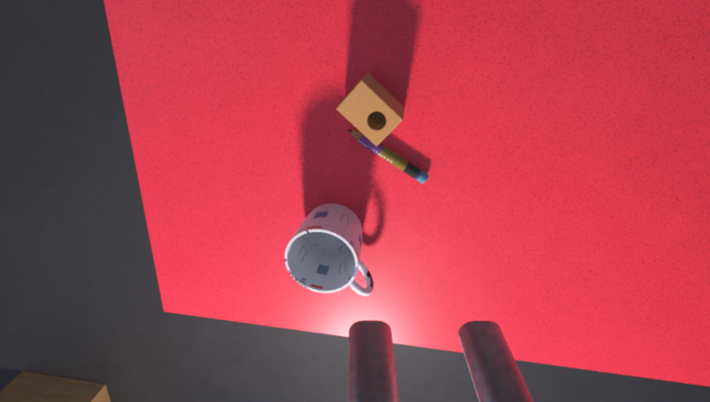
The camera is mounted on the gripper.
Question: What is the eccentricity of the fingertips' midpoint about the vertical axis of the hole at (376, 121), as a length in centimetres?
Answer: ~5 cm

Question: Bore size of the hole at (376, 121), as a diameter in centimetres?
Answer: ~2 cm

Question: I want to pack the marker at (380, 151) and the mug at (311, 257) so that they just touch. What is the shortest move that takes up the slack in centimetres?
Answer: ~9 cm

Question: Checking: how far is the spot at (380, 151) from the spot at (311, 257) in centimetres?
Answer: ~18 cm

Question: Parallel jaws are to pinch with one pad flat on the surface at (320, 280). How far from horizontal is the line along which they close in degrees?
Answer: ~2°

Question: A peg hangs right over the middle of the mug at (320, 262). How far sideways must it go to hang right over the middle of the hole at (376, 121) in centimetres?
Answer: ~18 cm

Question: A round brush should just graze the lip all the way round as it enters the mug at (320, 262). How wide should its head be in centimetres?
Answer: ~8 cm

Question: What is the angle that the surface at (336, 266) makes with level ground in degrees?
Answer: ~86°

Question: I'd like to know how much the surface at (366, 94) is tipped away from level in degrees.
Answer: ~0°

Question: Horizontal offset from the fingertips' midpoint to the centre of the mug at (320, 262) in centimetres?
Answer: ~21 cm

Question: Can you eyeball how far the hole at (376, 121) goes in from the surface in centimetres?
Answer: ~3 cm

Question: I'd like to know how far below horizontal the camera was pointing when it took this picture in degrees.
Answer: ~64°

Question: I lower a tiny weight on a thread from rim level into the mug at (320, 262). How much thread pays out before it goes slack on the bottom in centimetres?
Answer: ~8 cm

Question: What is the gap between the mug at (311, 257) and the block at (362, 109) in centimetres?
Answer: ~11 cm

